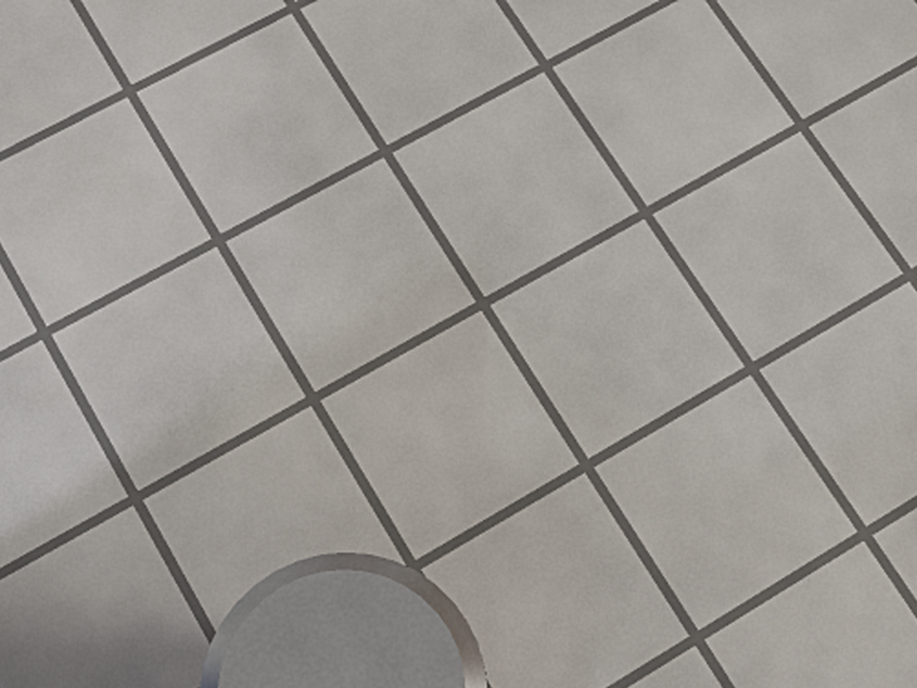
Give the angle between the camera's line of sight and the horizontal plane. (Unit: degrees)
71 degrees
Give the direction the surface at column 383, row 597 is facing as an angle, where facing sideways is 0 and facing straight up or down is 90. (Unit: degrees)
90 degrees
